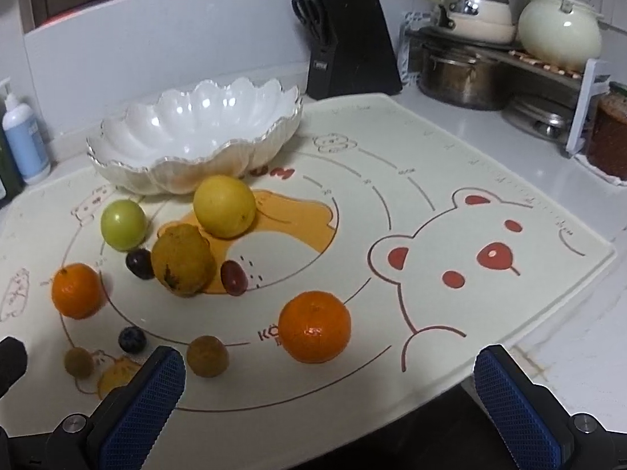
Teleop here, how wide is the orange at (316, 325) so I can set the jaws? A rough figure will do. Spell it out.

two inches

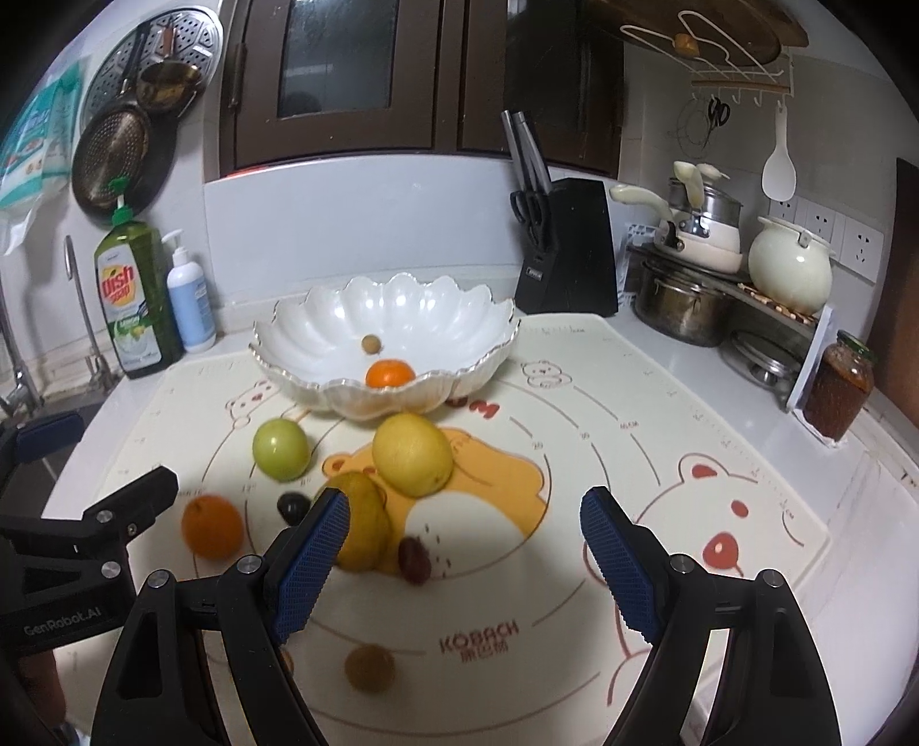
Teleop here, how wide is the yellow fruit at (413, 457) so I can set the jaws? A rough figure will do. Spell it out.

two inches

